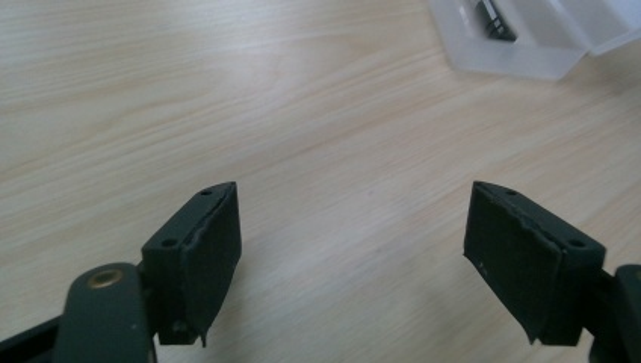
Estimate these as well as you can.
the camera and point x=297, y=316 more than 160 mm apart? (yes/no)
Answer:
No.
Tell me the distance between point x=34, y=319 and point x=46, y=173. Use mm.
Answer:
55 mm.
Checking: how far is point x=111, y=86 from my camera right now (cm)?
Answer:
15.2 cm.
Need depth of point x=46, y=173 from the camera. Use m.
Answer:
0.124 m.
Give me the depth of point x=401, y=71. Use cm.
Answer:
18.1 cm.
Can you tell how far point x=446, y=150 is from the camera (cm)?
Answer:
15.3 cm.
